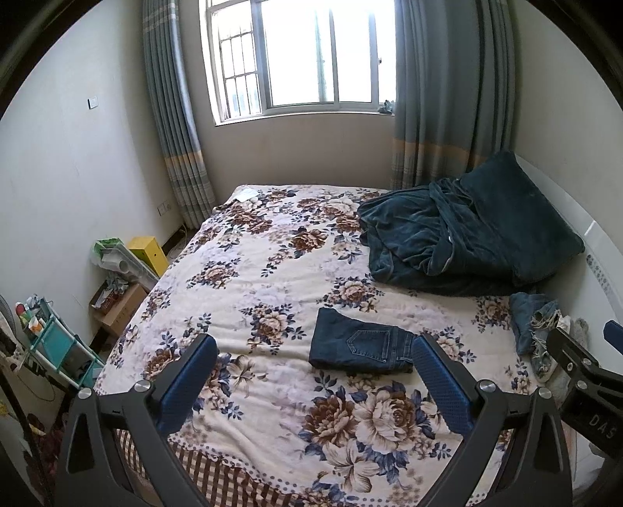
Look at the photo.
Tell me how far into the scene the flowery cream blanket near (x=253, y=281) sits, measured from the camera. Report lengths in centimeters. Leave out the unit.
93.4
